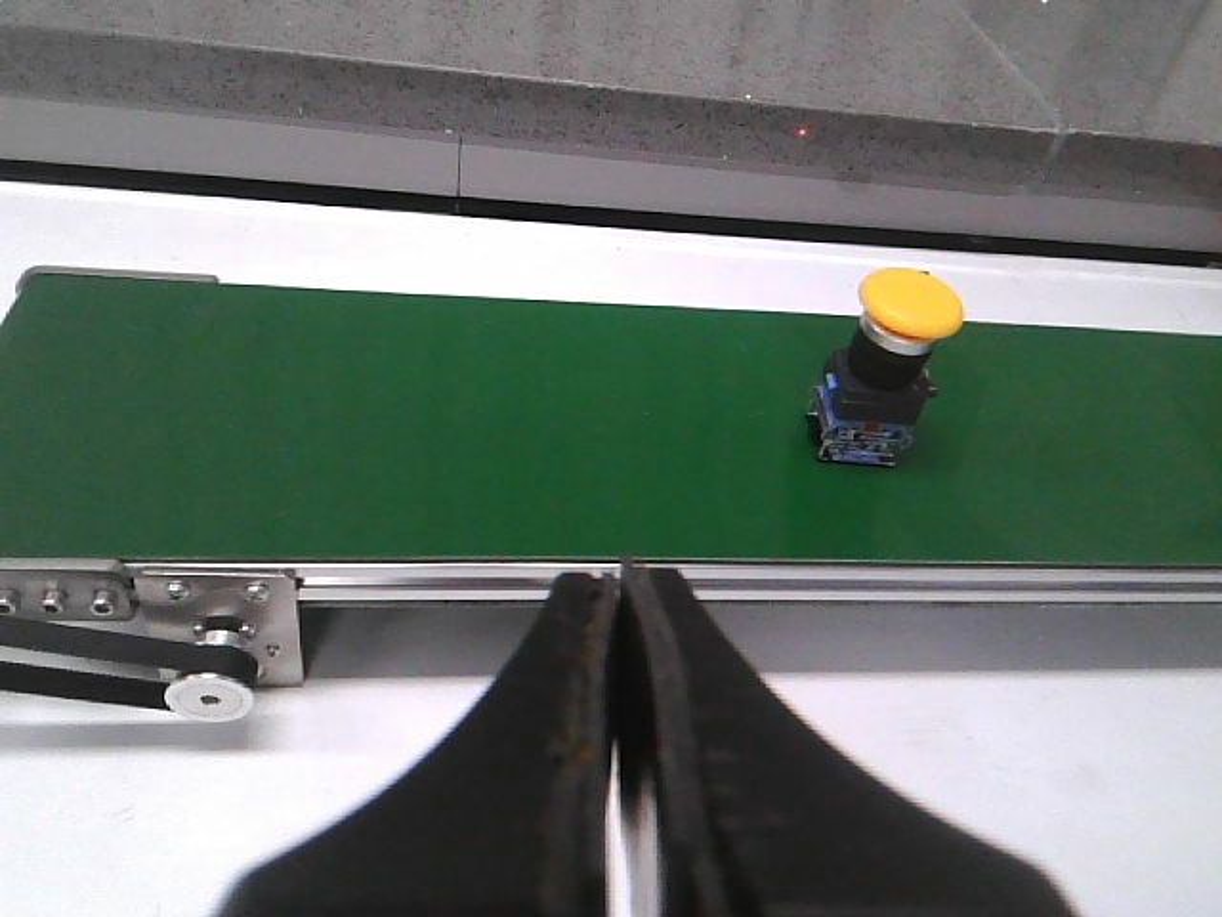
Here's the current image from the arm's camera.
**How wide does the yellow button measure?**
about 3.5 centimetres

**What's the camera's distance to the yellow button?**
about 33.4 centimetres

